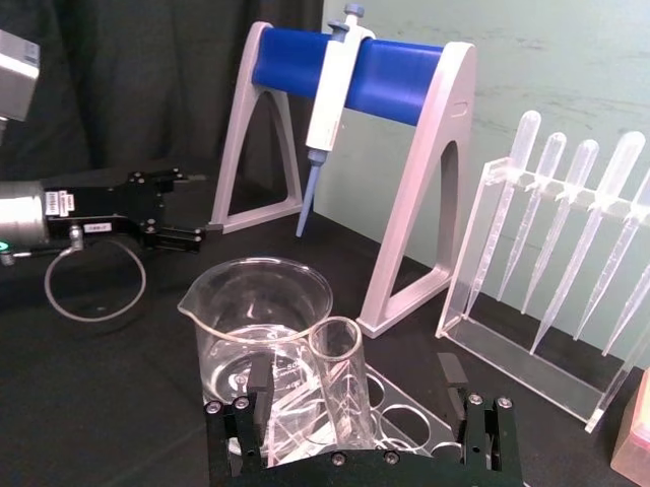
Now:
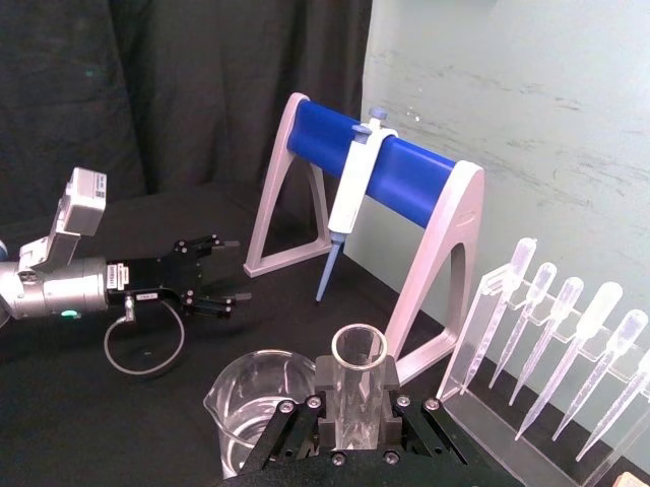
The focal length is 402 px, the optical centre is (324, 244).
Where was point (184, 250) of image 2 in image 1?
[141, 180]
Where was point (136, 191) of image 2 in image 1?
[80, 165]
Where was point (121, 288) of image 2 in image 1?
[64, 215]
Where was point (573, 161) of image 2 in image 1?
[539, 102]
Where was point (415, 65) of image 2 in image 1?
[374, 27]
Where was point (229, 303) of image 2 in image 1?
[198, 234]
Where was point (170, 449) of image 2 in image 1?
[135, 402]
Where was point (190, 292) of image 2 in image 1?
[151, 221]
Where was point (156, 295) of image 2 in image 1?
[110, 226]
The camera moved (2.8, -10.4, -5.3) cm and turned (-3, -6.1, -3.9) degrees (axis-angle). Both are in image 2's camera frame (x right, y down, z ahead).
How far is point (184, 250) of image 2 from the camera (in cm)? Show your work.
Match in image 1: (141, 180)
Lens distortion: small
With the camera's turn undone = (141, 180) rotated by (3, 6.1, 3.9) degrees = (194, 151)
Parallax in y = 151 - 250 = -99 px
Pixels from centre = 151 - 244 = -93 px
Depth = (focal length · move down - pixels from centre · move ahead) / parallax = (402 · (-10.4) - (-93) · (-5.3)) / (-99) = (-4180.8 - 492.9) / (-99) = -4673.7 / (-99) = 47.2 cm
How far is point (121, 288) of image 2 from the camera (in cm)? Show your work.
Match in image 1: (64, 215)
Lens distortion: small
With the camera's turn undone = (64, 215) rotated by (3, 6.1, 3.9) degrees = (123, 181)
Parallax in y = 181 - 288 = -107 px
Pixels from centre = 181 - 244 = -63 px
Depth = (focal length · move down - pixels from centre · move ahead) / parallax = (402 · (-10.4) - (-63) · (-5.3)) / (-107) = (-4180.8 - 333.9) / (-107) = -4514.7 / (-107) = 42.2 cm
